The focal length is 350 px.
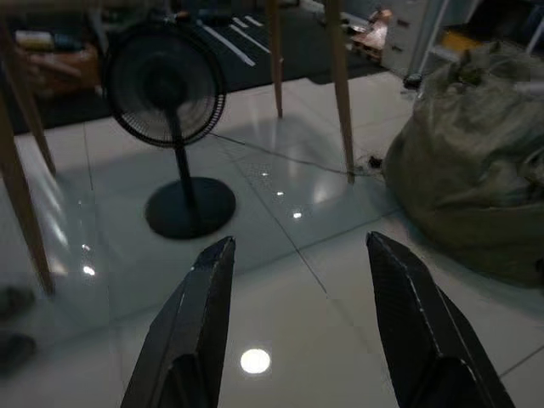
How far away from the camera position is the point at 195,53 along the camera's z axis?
0.923m

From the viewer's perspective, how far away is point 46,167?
1373 mm

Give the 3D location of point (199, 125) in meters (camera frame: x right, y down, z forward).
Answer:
(-0.211, -0.221, 0.977)

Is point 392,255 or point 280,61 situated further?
point 280,61

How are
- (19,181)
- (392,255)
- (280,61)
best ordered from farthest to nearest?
(280,61)
(19,181)
(392,255)

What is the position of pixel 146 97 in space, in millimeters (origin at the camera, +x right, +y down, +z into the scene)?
(-333, -278, 905)

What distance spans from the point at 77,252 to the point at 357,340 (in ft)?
2.784

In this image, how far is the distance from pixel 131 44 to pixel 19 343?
0.769 m

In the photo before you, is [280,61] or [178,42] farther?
[280,61]

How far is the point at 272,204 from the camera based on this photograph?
1.222m

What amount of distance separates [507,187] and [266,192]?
735 mm

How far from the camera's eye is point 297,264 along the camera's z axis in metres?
1.024

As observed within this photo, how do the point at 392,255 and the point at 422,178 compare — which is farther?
the point at 422,178

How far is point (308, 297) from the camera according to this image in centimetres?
94.2

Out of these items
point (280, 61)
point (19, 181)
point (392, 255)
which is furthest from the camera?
point (280, 61)

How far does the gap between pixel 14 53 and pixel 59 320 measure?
0.765m

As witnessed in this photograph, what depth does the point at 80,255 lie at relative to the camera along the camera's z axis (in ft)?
3.437

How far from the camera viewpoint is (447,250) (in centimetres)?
103.2

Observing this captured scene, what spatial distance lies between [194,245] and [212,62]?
0.534 metres

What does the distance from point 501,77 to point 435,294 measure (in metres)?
1.141

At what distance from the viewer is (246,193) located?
1.266 metres

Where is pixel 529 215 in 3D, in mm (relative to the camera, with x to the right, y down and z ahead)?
(599, 27, 812)

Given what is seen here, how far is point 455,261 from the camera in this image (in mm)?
1039
